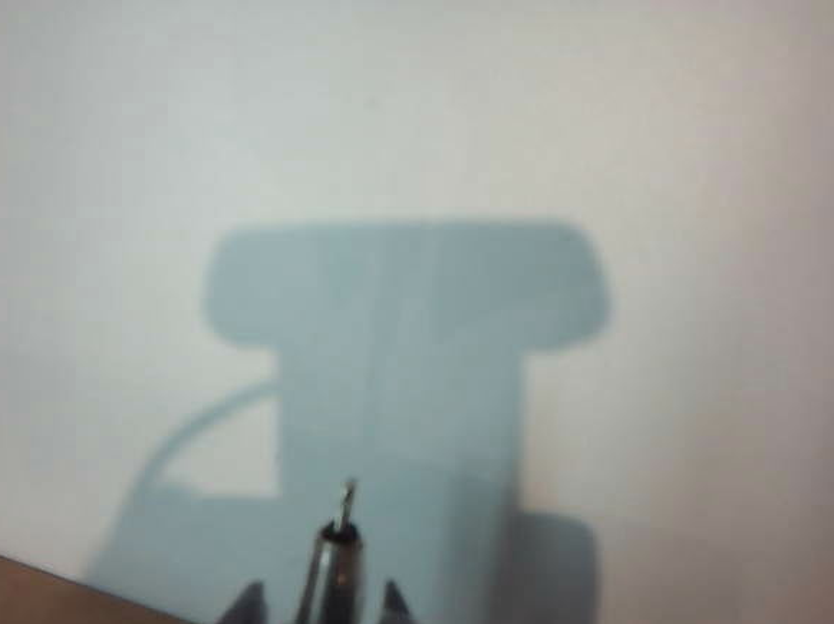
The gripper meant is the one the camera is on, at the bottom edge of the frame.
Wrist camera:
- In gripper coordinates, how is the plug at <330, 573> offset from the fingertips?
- 0.1 cm right, 0.7 cm up, 0.0 cm forward
